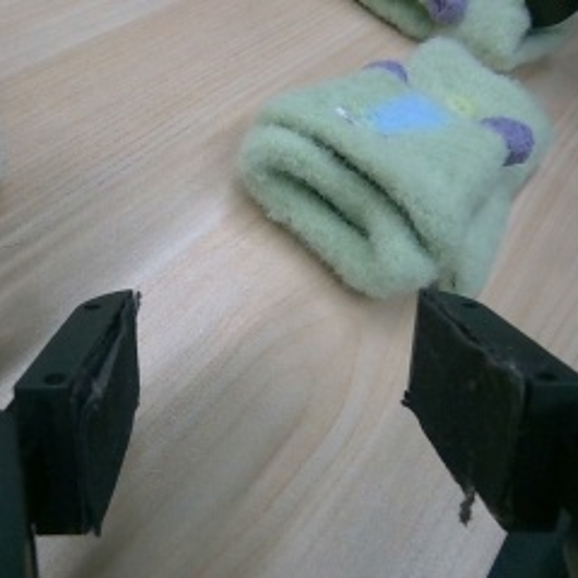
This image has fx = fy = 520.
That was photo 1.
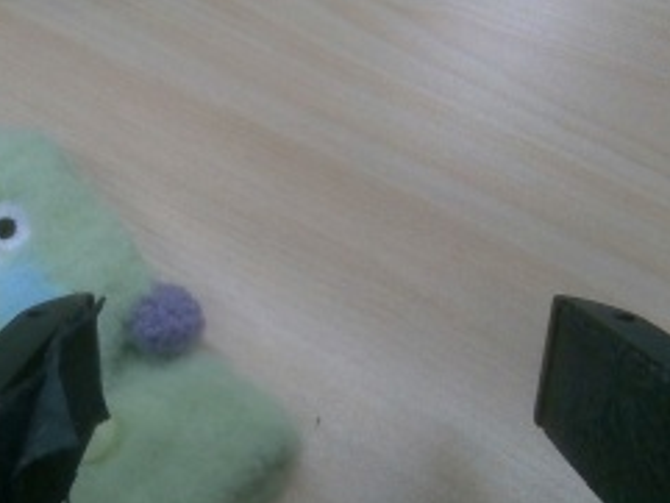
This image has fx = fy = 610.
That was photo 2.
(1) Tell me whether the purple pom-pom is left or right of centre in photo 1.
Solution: right
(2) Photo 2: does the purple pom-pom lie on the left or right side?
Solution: left
